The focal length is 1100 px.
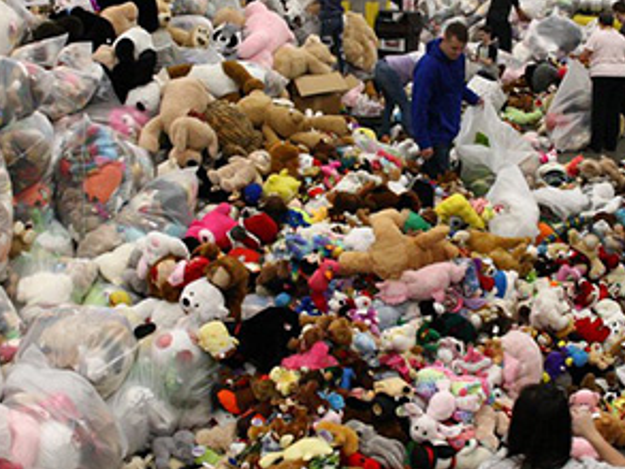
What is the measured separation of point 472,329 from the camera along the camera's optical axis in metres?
5.86

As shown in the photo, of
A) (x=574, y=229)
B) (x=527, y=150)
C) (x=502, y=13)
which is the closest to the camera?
(x=574, y=229)

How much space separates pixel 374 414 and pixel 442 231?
1.48 meters

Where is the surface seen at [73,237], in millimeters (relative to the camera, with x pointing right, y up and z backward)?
(-1402, -11, -6637)

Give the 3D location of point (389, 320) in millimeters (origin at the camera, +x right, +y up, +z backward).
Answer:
(412, -456, -5893)

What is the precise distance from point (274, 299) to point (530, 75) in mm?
7992

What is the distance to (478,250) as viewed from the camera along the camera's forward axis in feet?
22.2

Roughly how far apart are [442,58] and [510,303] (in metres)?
2.30

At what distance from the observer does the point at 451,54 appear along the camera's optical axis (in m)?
7.78

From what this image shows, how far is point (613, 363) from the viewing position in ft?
19.0

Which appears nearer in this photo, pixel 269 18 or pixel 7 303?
pixel 7 303

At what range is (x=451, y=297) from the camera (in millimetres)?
6045

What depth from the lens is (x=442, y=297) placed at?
19.7ft

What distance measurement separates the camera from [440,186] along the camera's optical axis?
8.16 m

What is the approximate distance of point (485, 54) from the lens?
1400 cm

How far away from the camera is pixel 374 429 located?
5036 millimetres

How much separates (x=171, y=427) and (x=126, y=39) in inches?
145

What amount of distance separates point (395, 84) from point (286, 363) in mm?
4964

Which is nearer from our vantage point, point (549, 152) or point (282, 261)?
point (282, 261)

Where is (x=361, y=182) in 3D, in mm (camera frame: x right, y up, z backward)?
(352, 374, -7834)

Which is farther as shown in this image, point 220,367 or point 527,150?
point 527,150

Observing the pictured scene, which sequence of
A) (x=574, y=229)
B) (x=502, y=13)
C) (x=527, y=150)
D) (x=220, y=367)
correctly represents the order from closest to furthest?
(x=220, y=367)
(x=574, y=229)
(x=527, y=150)
(x=502, y=13)

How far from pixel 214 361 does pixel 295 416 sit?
2.11 ft
